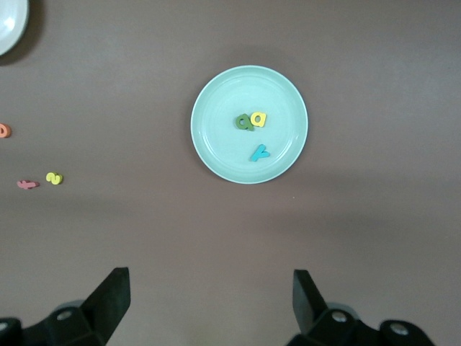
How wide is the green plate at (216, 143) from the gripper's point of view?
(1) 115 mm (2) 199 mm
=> (2)
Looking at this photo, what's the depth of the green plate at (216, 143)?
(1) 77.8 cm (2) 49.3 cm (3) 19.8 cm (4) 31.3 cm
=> (2)
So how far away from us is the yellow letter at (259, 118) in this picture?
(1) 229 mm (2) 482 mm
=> (2)
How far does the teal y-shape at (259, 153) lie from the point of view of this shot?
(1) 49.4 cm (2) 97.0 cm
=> (1)
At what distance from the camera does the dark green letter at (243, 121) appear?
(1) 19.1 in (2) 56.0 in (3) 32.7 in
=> (1)
